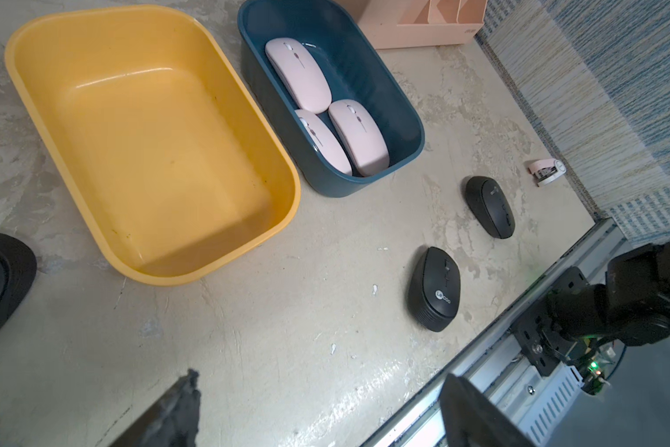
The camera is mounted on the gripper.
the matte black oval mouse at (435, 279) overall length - 4in.
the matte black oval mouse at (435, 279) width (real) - 2in.
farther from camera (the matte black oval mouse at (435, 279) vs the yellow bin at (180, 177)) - The matte black oval mouse.
